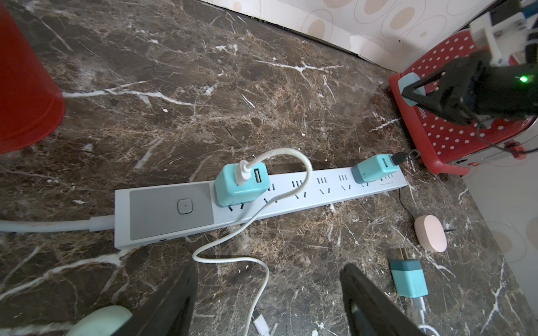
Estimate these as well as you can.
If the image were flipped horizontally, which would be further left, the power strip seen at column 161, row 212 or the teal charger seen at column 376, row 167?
The teal charger.
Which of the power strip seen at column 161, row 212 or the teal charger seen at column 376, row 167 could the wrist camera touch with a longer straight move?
The teal charger.
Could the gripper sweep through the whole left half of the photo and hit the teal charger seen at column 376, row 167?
No.
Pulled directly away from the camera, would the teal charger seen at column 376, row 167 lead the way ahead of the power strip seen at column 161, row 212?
Yes.
